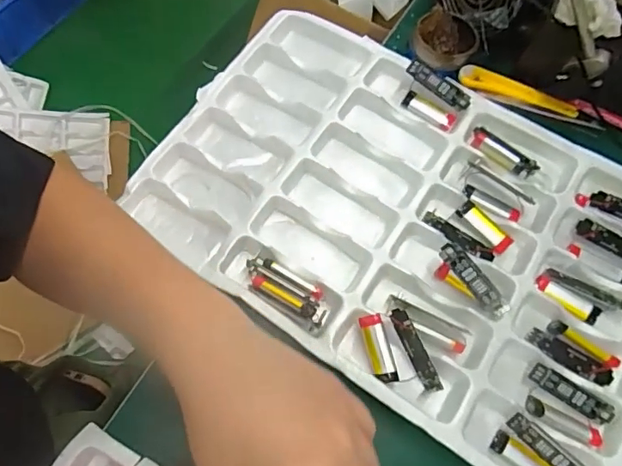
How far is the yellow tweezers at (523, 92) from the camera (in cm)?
53.1
